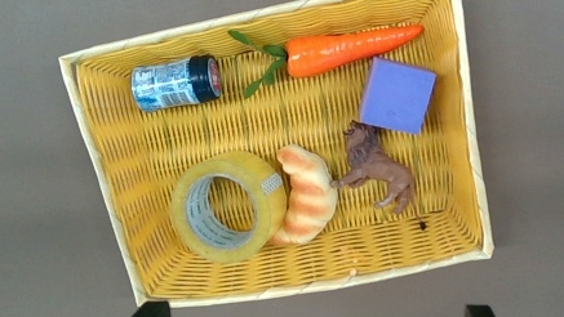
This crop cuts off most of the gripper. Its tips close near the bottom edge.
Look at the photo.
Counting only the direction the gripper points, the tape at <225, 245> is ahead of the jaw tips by 13.9 in.
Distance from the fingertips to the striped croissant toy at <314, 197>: 14.5 in.
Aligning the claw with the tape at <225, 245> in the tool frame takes 4.8 in to the left and 3.9 in down.
